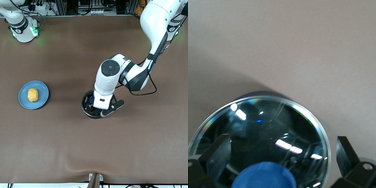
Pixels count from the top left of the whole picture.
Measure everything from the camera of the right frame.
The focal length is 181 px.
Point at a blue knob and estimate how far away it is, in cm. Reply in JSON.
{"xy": [263, 177], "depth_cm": 16.1}
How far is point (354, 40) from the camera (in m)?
0.315
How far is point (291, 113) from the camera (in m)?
0.228
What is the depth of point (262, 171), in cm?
16.1
